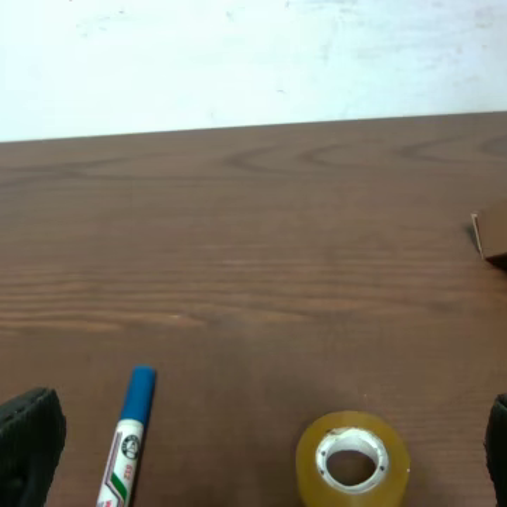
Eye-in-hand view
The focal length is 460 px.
1. sideways + vertical offset from gripper axis to the tape
right: 1.5 inches, down: 4.5 inches
2. how much sideways and how much vertical for the gripper to target the blue marker
left: 3.1 inches, down: 5.1 inches
3. What forward distance along the tool axis separates the fingertips from the tape?
4.1 inches
